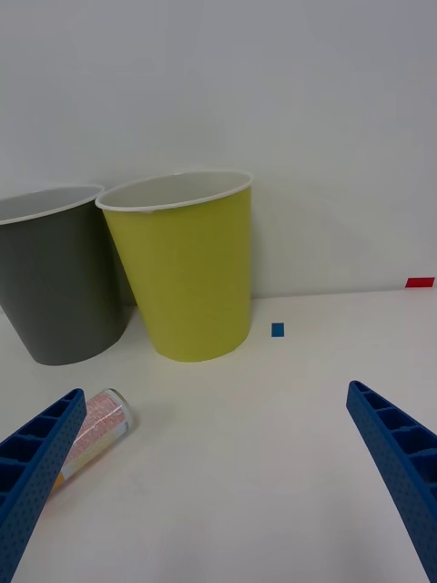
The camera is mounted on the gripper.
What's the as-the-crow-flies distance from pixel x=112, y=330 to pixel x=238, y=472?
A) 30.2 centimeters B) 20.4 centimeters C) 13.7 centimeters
A) 30.2 centimeters
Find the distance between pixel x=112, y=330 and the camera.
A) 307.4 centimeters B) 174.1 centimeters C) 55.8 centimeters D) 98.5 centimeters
C) 55.8 centimeters
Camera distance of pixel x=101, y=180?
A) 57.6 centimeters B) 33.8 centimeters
A) 57.6 centimeters
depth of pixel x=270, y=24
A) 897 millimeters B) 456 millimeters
B) 456 millimeters
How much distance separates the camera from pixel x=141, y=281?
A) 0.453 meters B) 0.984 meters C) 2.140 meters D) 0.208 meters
A) 0.453 meters
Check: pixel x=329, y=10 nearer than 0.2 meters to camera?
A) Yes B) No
B) No
